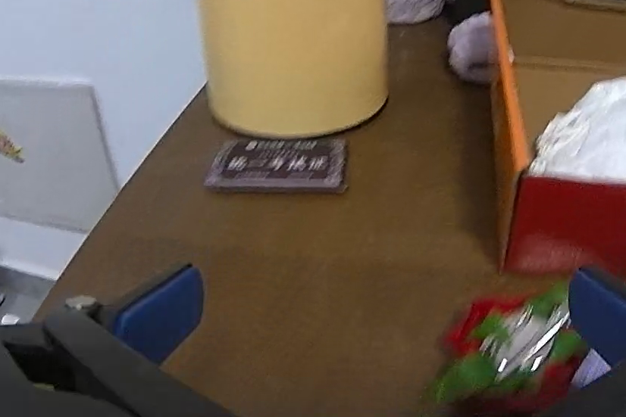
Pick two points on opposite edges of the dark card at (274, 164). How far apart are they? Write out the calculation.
Physical size ≈ 8.9 cm
Endpoints: (212, 164), (346, 166)
Size in pixels = sqrt((346 - 212)^2 + (166 - 164)^2) = 134 px
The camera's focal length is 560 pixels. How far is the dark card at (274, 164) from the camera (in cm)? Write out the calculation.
Depth = focal length * physical size / size in pixels = 560 * 8.9 / 134 = 37.2 cm
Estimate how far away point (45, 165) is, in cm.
89.8
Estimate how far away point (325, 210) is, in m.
0.327
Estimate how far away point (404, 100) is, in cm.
44.4
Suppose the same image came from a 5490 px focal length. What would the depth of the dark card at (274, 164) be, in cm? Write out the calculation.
Depth = focal length * physical size / size in pixels = 5490 * 8.9 / 134 = 364.6 cm
